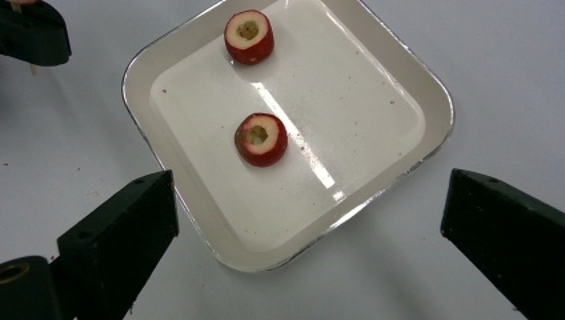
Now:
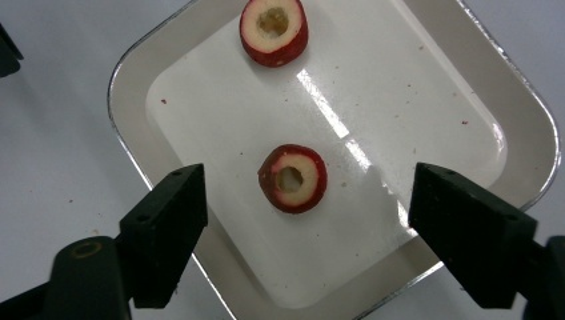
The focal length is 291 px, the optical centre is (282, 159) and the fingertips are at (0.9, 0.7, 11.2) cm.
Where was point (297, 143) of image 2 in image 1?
[264, 112]
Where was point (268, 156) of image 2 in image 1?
[242, 122]
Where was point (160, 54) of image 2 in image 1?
[165, 56]
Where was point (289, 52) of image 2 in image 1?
[259, 50]
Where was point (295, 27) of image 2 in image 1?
[263, 32]
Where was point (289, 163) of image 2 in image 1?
[257, 122]
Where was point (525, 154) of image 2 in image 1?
[435, 120]
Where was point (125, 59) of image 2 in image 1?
[139, 55]
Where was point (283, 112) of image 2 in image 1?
[255, 96]
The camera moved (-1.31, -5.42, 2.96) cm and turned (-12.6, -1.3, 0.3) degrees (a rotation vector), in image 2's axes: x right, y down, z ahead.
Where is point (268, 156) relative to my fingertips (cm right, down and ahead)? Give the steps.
Match in image 1: (242, 122)
Lens distortion: small
Corrected for the turn = (242, 122) rotated by (12.6, 1.3, -0.3) degrees = (246, 54)
Parallax in y = 54 - 156 = -102 px
Pixels from centre = 54 - 159 = -105 px
Depth = (focal length × move down - pixels from centre × move ahead) / parallax = (291 × (-5.42) - (-105) × 2.96) / (-102) = (-1577.22 - (-310.8)) / (-102) = -1266.42 / (-102) = 12.4 cm
Right of the camera = (x - centre x) × depth / focal length = (268 - 282) × 12.4 / 291 = -0.6 cm
Down from the camera = (y - centre y) × depth / focal length = (156 - 159) × 12.4 / 291 = -0.1 cm
Offset = (right, down, depth) - fingertips = (-0.6, -0.1, 12.4) - (0.9, 0.7, 11.2) = (-1.5, -0.8, 1.2) cm
Between the fingers? maybe
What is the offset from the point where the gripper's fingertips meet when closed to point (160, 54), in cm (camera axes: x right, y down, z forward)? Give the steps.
Match in image 1: (165, 56)
Lens distortion: small
Corrected for the turn = (165, 56) rotated by (12.6, 1.3, -0.3) degrees = (159, -21)
Parallax in y = -21 - 54 = -75 px
Pixels from centre = -21 - 159 = -180 px
Depth = (focal length × move down - pixels from centre × move ahead) / parallax = (291 × (-5.42) - (-180) × 2.96) / (-75) = (-1577.22 - (-532.8)) / (-75) = -1044.42 / (-75) = 13.9 cm
Right of the camera = (x - centre x) × depth / focal length = (160 - 282) × 13.9 / 291 = -5.8 cm
Down from the camera = (y - centre y) × depth / focal length = (54 - 159) × 13.9 / 291 = -5.0 cm
Offset = (right, down, depth) - fingertips = (-5.8, -5.0, 13.9) - (0.9, 0.7, 11.2) = (-6.7, -5.7, 2.7) cm
Between the fingers? no
